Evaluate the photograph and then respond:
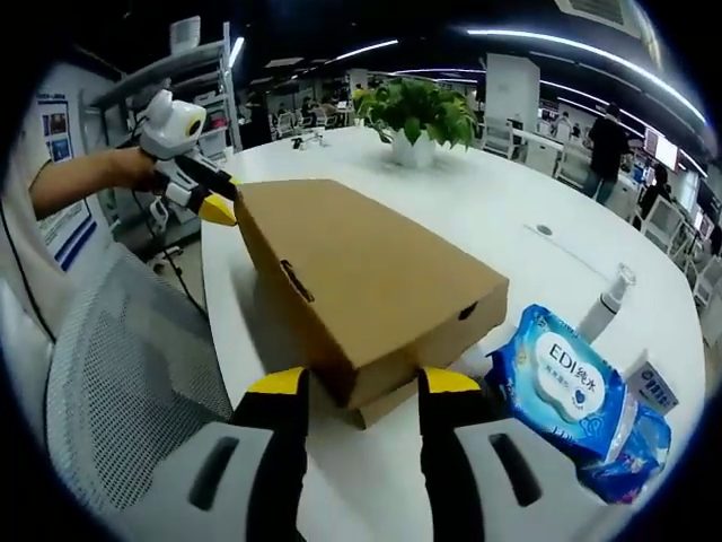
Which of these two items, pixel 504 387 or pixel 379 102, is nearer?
pixel 504 387

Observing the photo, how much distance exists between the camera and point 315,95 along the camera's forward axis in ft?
16.725

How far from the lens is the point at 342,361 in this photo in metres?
0.088

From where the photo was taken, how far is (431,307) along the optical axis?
0.112 metres

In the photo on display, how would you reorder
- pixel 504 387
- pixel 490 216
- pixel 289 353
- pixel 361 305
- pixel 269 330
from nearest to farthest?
pixel 361 305 < pixel 504 387 < pixel 289 353 < pixel 269 330 < pixel 490 216

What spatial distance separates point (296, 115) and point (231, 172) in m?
5.640

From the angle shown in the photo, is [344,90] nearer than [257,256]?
No

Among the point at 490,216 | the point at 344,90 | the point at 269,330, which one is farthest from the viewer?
the point at 344,90

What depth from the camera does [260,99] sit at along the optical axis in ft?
14.307

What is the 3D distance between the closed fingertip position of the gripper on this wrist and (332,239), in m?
0.086

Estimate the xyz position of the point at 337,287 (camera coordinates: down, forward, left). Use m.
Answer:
(0.010, 0.120, 0.012)

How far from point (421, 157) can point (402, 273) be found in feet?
2.145

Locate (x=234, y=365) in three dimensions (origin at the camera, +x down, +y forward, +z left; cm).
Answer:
(10.8, 21.7, 14.0)

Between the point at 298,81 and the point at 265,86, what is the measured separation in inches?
34.90

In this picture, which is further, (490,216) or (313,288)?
(490,216)

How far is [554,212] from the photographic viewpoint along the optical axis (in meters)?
0.462

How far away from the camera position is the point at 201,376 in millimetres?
212

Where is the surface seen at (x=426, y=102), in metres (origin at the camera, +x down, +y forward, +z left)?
(-0.453, 0.523, -0.179)

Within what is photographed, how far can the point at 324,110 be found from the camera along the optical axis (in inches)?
203.70

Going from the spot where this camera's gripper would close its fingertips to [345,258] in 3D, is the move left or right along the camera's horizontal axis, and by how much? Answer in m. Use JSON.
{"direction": "left", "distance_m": 0.021}

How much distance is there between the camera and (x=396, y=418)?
0.175m

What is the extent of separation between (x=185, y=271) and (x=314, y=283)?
209.0 centimetres

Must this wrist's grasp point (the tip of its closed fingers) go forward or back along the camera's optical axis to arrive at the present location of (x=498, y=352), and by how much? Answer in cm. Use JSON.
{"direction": "forward", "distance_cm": 3.7}

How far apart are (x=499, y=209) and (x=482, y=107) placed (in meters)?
5.707

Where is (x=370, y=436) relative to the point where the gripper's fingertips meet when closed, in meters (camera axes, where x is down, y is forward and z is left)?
(0.087, 0.036, 0.004)

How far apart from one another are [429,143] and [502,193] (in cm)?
26.4

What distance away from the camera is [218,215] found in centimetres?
22.8
